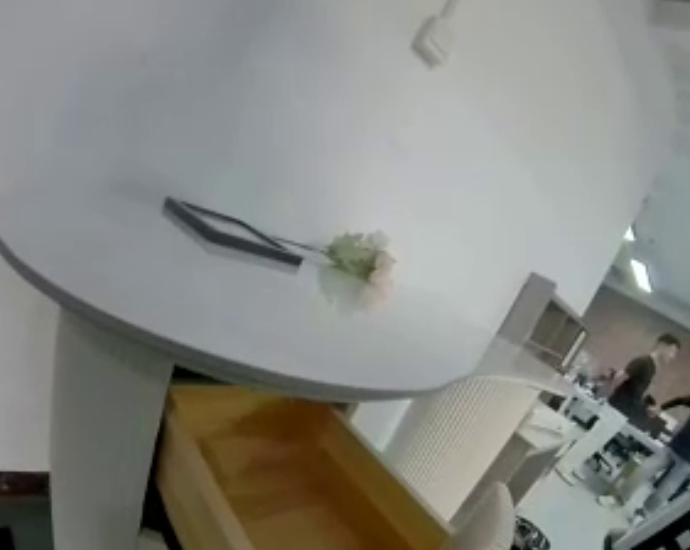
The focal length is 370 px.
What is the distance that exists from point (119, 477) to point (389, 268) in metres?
0.63

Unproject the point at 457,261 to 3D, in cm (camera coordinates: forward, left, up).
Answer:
(124.1, -37.9, 5.4)

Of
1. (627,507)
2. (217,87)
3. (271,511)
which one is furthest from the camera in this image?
(627,507)

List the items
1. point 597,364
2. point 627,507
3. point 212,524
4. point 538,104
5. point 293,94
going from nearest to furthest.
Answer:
point 212,524 → point 293,94 → point 538,104 → point 627,507 → point 597,364

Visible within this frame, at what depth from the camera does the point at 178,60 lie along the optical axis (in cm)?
62.4

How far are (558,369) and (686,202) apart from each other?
98.93 inches

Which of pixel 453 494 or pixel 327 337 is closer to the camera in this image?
pixel 327 337

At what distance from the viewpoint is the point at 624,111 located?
60.80 inches

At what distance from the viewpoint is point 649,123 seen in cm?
174.7

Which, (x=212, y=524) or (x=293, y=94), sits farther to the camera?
(x=293, y=94)

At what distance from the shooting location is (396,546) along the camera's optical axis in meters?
0.34

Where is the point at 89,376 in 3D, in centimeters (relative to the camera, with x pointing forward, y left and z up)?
(29.6, 23.5, -8.0)

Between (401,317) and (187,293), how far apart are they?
0.35m

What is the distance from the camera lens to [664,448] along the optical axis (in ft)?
8.31

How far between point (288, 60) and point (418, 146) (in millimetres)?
403

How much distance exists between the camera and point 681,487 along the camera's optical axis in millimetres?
2272

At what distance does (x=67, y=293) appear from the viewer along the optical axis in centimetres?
18.6

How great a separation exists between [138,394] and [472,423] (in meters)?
0.80

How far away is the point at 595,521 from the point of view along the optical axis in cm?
219.3

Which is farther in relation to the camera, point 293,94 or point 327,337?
point 293,94

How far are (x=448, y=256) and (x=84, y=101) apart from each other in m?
1.03

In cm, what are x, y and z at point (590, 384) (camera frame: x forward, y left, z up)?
(367.3, -288.1, -114.2)

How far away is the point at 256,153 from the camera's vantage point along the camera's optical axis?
30.06 inches
